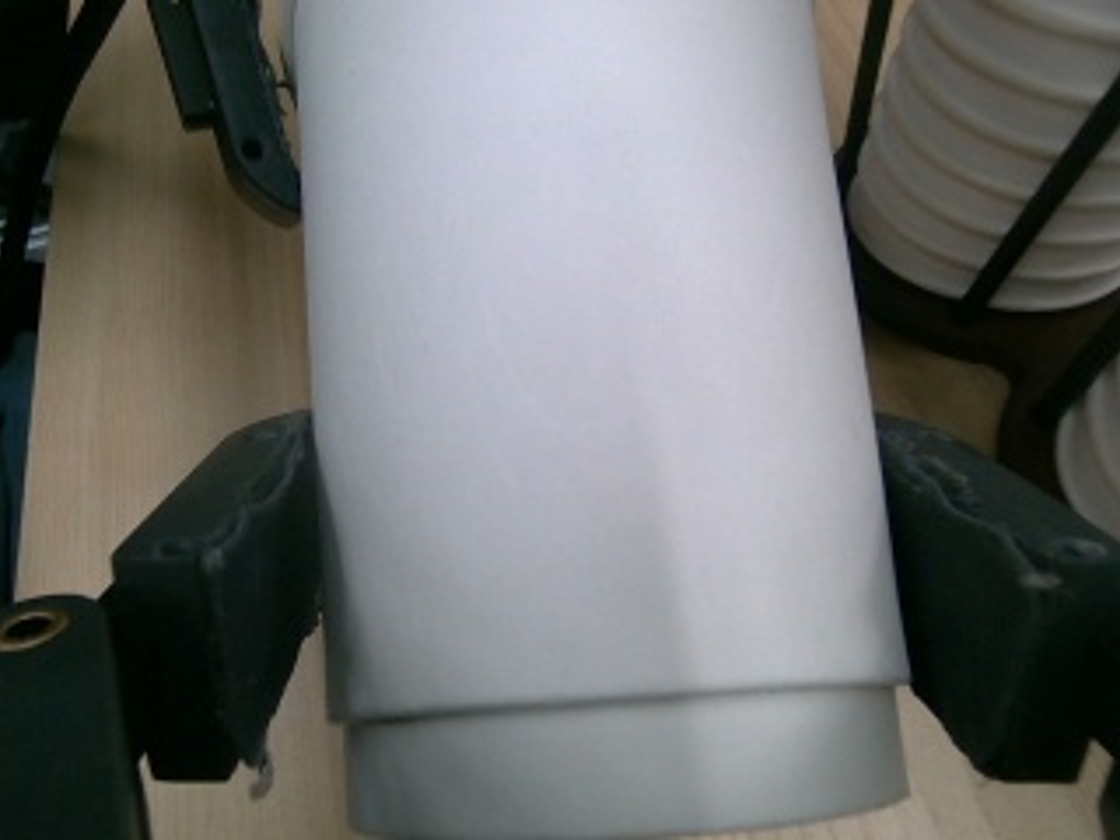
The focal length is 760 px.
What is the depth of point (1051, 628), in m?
0.066
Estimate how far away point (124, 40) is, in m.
0.365
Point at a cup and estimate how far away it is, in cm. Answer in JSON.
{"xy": [593, 383], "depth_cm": 7.5}
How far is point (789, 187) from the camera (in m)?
0.085
